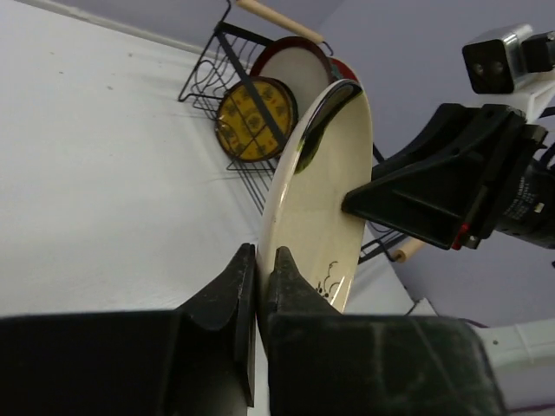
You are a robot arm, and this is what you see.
I want to know how far pixel (88, 52) is from the camera. Answer in cm. Leave out the unit.
51.5

distance camera pixel (64, 59)
Answer in cm. Leave out the unit.
47.6

Estimate how far pixel (64, 59) lies from pixel (506, 240) in the physical scene. Answer in cm. Leave out the unit.
87.0

What distance separates pixel (52, 127) from the camera (cm)? Leave out the unit.
40.7

what is distance of pixel (521, 153) to the camera
Answer in cm. Leave out the unit.
21.3

